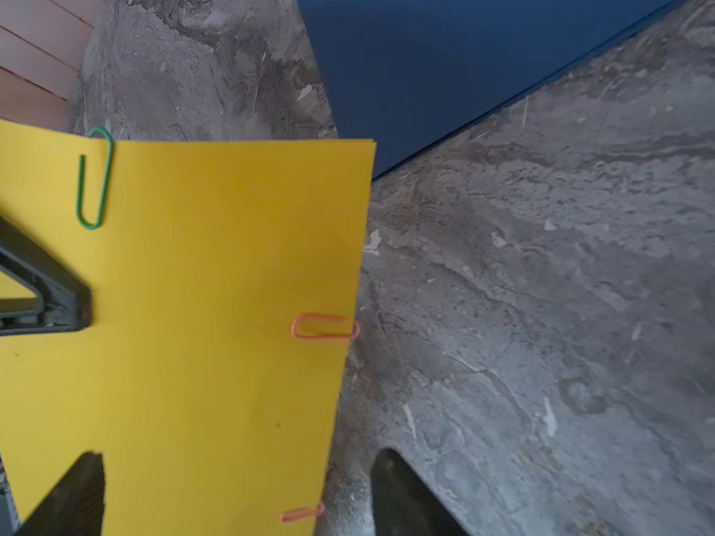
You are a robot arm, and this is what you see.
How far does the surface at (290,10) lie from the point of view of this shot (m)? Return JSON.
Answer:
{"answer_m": 0.319}
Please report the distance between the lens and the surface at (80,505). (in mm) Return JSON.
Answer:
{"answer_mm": 73}
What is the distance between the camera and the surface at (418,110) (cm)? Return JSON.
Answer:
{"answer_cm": 24.8}
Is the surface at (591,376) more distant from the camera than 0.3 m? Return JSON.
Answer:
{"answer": false}
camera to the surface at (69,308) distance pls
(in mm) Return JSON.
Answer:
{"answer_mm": 103}
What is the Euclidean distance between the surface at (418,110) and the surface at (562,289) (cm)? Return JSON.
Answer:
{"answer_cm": 11.1}
